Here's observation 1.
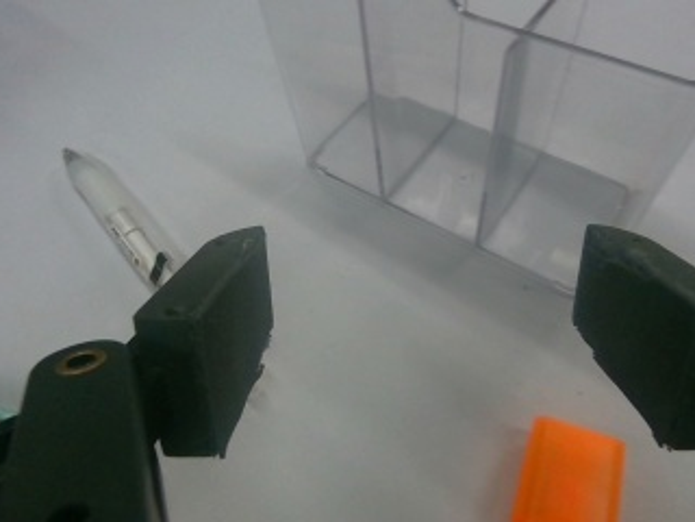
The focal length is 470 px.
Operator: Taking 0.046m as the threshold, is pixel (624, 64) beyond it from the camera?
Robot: Yep.
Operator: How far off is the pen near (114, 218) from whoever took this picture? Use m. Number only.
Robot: 0.203
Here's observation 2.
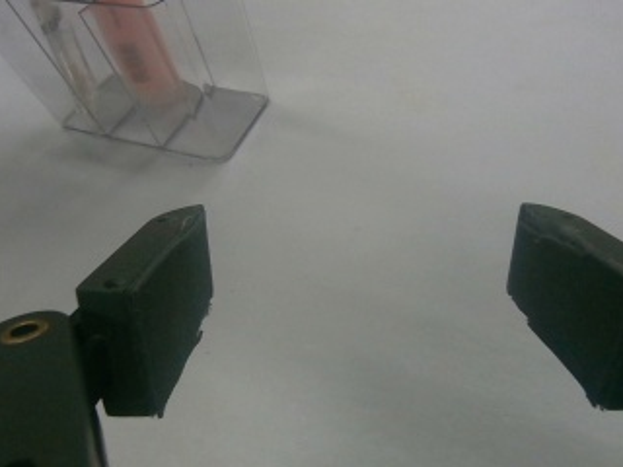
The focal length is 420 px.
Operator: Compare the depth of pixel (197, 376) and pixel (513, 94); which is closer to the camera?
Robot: pixel (197, 376)
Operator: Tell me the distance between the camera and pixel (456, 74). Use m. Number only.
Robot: 0.248
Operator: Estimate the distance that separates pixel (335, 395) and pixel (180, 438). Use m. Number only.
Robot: 0.059
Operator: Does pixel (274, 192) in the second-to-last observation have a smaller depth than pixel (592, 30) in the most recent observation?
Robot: Yep.
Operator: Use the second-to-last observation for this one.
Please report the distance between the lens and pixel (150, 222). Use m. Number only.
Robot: 0.199
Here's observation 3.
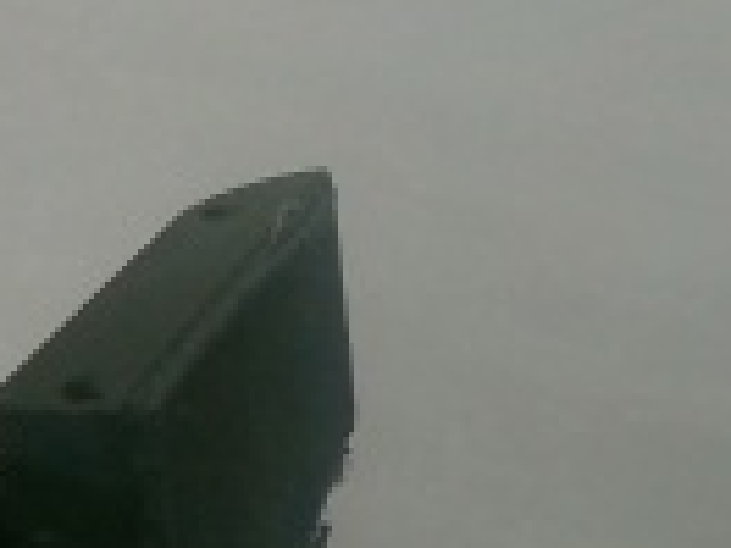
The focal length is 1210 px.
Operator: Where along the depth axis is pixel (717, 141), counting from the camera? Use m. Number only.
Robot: 0.150
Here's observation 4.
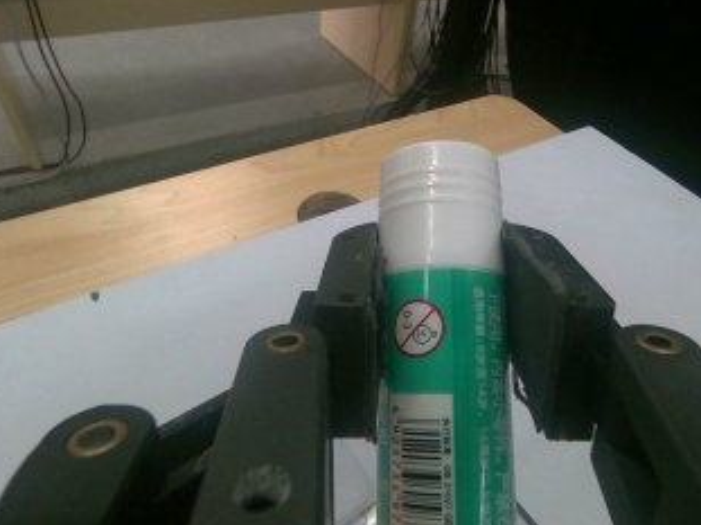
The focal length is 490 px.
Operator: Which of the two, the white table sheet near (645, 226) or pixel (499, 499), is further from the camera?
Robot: white table sheet near (645, 226)
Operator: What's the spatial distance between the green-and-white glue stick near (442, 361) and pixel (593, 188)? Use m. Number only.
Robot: 0.323
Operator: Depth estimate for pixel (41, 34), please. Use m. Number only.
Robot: 1.182
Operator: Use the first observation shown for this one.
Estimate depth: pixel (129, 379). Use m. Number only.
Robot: 0.066
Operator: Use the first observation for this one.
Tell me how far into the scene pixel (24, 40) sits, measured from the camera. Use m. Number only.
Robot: 0.288
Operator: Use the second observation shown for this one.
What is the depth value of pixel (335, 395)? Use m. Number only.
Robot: 0.155
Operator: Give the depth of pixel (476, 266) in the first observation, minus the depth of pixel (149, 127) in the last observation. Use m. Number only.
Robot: -1.467
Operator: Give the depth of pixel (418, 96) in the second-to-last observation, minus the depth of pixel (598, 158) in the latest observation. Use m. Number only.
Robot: -0.218
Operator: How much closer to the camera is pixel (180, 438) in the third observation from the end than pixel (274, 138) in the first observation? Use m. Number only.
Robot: 0.062
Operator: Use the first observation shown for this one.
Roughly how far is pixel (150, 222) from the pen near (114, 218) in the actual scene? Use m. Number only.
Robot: 0.017
